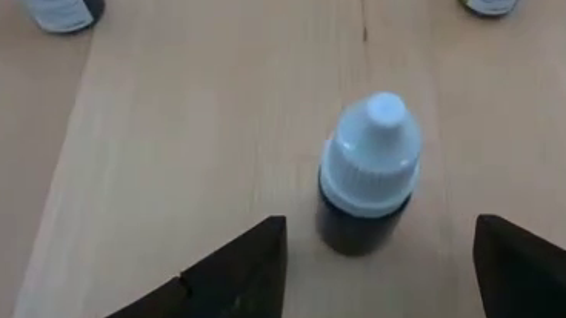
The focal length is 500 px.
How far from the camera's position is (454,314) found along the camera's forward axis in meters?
0.106

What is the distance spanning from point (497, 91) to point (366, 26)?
4.1 centimetres

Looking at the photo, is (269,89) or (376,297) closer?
(376,297)

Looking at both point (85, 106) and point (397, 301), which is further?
point (85, 106)

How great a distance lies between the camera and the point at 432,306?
10.7cm

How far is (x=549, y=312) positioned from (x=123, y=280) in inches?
3.35

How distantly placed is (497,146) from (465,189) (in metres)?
0.016

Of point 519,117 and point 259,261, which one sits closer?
point 259,261

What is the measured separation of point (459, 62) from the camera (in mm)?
135

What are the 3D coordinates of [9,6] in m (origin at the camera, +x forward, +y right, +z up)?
(0.147, -0.076, 0.043)

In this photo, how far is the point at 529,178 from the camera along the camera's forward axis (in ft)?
0.391

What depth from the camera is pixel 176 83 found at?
0.135 metres

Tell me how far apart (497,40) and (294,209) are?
7.8 centimetres

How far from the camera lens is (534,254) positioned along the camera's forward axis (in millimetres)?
78

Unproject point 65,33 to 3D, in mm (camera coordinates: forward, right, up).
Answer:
(143, -59, 35)

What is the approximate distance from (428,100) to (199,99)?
0.199 feet

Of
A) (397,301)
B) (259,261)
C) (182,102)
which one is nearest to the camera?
(259,261)

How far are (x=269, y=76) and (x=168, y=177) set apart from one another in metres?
0.038

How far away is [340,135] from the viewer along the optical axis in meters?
0.084

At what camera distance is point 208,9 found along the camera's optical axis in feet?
0.478

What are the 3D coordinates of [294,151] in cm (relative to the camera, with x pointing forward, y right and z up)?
(12.5, 0.3, 0.2)

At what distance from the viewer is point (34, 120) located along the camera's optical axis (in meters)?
0.131

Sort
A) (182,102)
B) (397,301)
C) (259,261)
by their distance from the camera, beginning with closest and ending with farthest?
1. (259,261)
2. (397,301)
3. (182,102)
